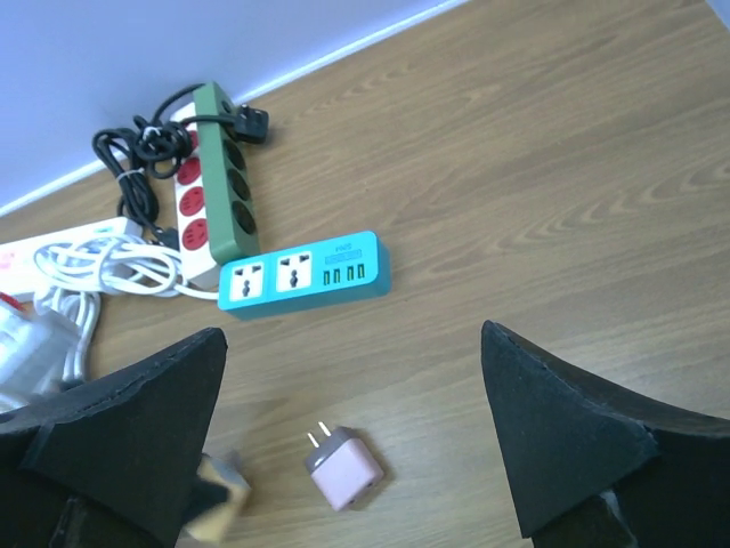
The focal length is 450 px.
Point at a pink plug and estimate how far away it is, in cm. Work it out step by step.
Pixel: (343, 468)
Endpoints: (313, 479), (363, 444)
Size in pixels = sqrt((363 - 313)**2 + (479 - 444)**2) = 61 px
Real size ~ 4.3 cm
Distance from the camera = focal length * real size / size in pixels = 450 * 4.3 / 61 = 31.7 cm
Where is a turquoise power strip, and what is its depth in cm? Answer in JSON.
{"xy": [346, 268], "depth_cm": 37.8}
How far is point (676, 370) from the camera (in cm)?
29.0
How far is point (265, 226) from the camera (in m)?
0.472
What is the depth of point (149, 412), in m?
0.099
